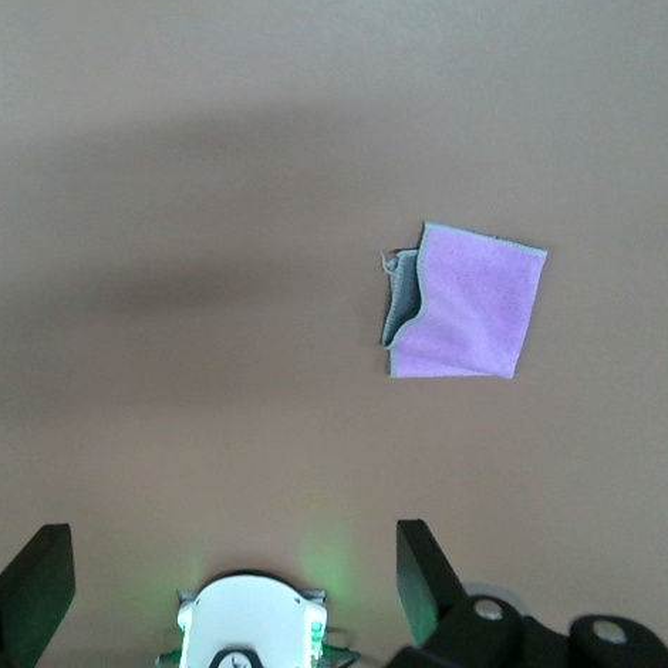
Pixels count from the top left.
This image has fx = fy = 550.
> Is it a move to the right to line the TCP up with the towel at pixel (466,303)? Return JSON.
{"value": true}
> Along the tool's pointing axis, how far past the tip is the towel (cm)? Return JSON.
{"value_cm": 33.3}
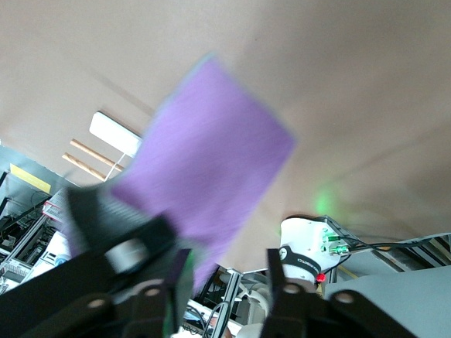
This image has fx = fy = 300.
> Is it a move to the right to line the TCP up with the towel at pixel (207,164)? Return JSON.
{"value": false}
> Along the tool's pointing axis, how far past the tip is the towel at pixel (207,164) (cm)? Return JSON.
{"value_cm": 9.4}
